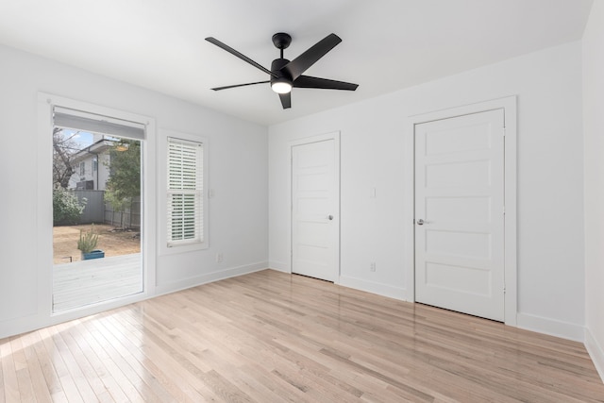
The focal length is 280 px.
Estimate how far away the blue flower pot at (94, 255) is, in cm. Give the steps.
Opposite edges: (82, 256), (105, 253)
Real size: about 37.0 cm
Size in the image = sqrt((105 - 82)^2 + (256 - 253)^2) = 23 px
Depth = focal length * real size / size in the image = 280 * 37.0 / 23 = 450.4 cm
